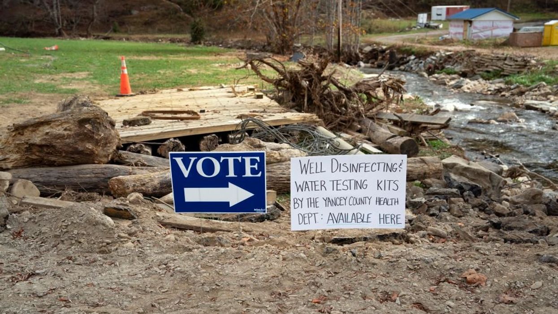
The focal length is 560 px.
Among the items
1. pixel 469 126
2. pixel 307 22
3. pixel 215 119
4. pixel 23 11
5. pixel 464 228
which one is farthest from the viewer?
pixel 23 11

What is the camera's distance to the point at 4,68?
1711cm

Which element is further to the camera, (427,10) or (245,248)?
(427,10)

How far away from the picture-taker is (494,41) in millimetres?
26703

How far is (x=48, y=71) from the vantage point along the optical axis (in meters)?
16.9

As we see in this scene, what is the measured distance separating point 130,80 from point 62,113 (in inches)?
377

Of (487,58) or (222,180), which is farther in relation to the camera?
(487,58)

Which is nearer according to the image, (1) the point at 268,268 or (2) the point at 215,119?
(1) the point at 268,268

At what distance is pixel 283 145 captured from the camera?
7.49 metres

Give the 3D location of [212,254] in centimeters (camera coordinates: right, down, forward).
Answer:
(-51, 75, 429)

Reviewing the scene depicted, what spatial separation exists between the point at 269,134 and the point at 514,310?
5545mm

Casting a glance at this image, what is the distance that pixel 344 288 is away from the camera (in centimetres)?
374

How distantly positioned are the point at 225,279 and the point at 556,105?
47.6 feet

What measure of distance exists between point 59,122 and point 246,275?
3.67 metres

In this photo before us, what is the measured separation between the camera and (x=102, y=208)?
5000 mm

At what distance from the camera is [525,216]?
6.15 metres

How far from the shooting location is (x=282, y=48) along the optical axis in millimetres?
27672

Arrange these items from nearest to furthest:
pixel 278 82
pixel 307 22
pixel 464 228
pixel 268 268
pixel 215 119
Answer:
pixel 268 268
pixel 464 228
pixel 215 119
pixel 278 82
pixel 307 22

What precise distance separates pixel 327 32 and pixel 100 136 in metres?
20.5

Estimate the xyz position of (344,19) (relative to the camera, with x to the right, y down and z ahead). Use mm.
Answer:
(3066, -6371, 25891)

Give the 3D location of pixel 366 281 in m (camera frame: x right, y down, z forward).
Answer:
(0.60, 0.86, 3.82)

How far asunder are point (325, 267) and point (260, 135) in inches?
184

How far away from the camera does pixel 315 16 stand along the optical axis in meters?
27.1
